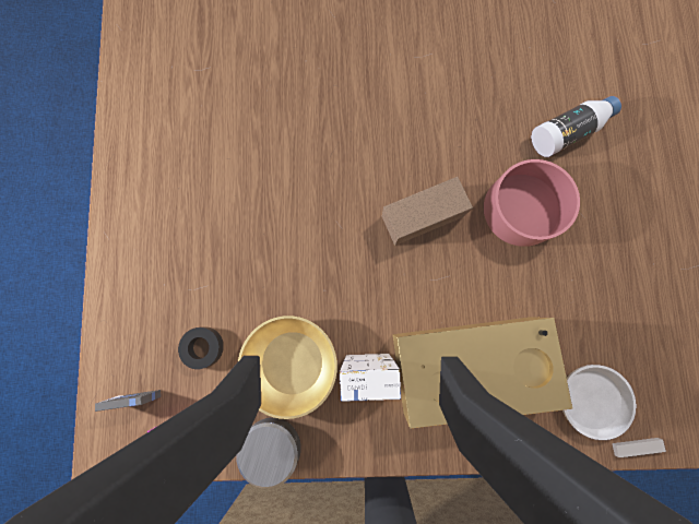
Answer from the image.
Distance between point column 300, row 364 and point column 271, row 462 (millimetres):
134
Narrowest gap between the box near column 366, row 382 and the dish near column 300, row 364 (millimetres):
12
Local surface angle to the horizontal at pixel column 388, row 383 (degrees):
0
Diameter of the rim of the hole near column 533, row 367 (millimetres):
50
